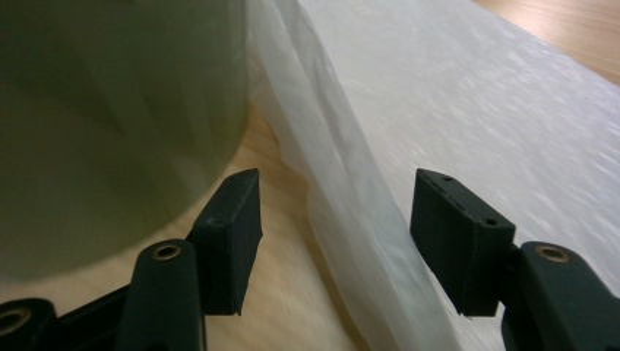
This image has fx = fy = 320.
- shallower of the bag located at [439, 110] and the spot at pixel [22, 249]: The spot at pixel [22, 249].
- the spot at pixel [164, 15] depth estimate: 0.08 meters.
- the bag located at [439, 110] to the spot at pixel [22, 249] straight line: 0.18 meters.
- range delta the spot at pixel [492, 202] minus the spot at pixel [325, 284]: 0.02 meters.
- camera range to the spot at pixel [224, 277]: 0.07 meters.
- the spot at pixel [512, 165] range from camera: 0.15 meters.
- the spot at pixel [66, 204] distance from viewpoint: 0.09 meters.
